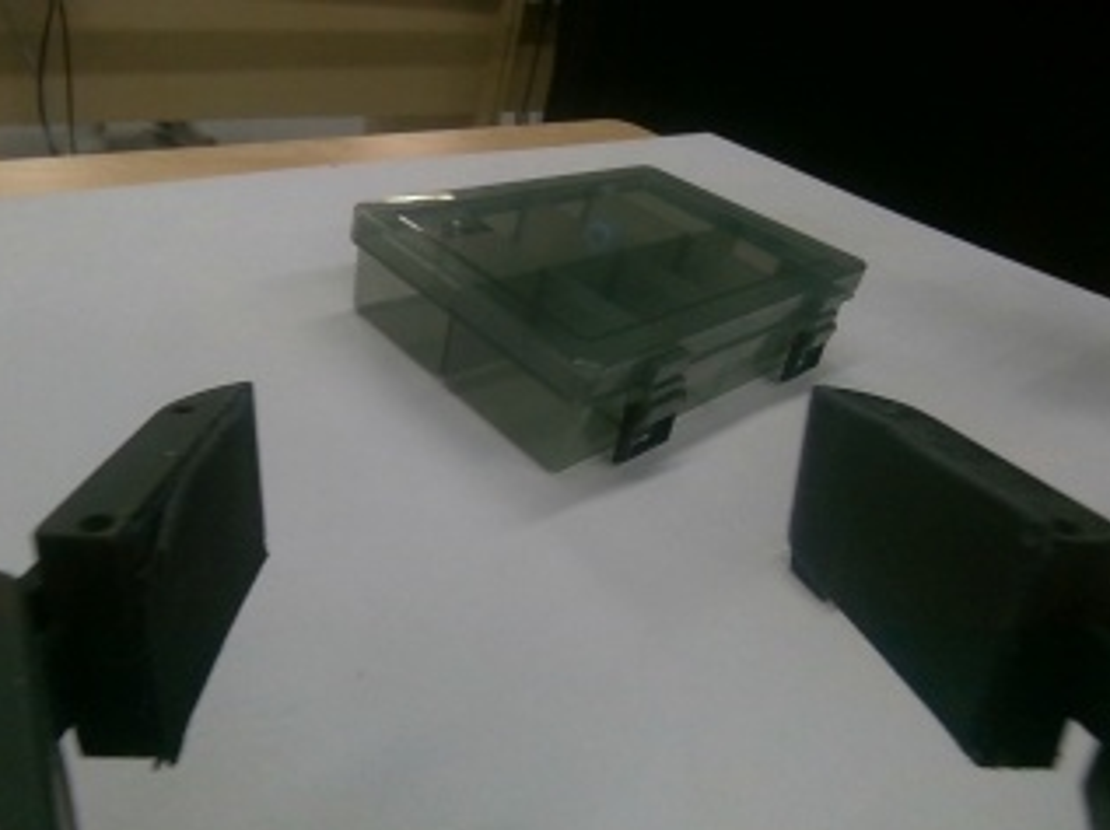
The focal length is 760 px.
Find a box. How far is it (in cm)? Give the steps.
Location: (660, 292)
Edges: (396, 344), (857, 283)
Span in pixels = sqrt((857 - 396)**2 + (344 - 283)**2) = 465 px
True span ~ 20.7 cm
Distance = focal length * true span / span in pixels = 760 * 20.7 / 465 = 33.8 cm
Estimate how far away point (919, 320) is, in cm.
42.1
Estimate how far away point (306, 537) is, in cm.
22.6
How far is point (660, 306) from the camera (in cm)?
30.1
